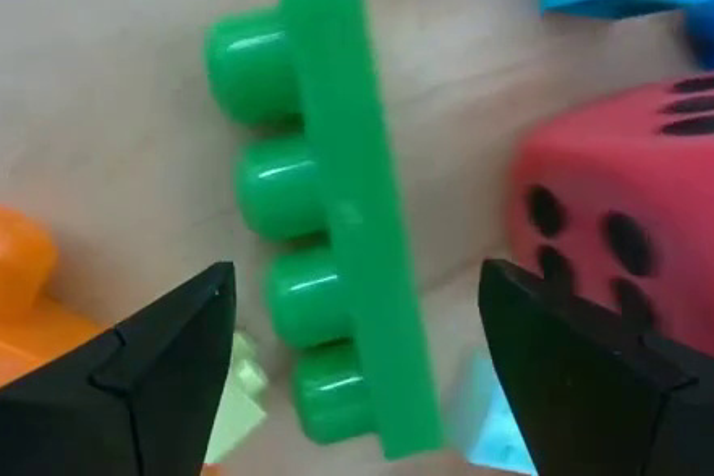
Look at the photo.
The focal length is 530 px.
Operator: In the camera image, if the gripper moves a little to the left, is it moving toward or away from the red die located at column 674, row 217?
(a) toward (b) away from
Robot: (b) away from
Operator: Seen by the camera, which item is not farther left, the green block located at column 329, row 217 or the red die located at column 674, row 217?
(a) the green block (b) the red die
Robot: (b) the red die
